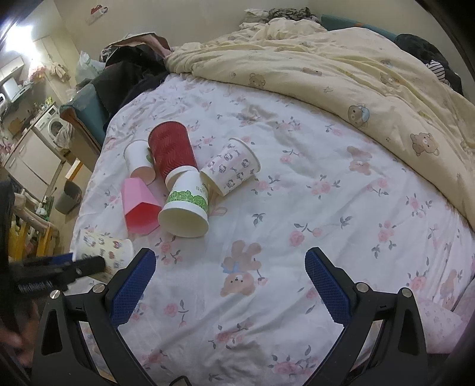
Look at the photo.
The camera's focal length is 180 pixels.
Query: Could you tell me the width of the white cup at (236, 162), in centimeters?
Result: 5.5 cm
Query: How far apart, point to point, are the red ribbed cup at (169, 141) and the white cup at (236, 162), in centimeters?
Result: 13.7 cm
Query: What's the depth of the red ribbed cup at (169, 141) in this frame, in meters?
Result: 0.303 m
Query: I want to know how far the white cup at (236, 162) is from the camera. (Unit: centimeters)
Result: 25.6 cm
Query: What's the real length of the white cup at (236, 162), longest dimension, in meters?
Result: 0.079 m
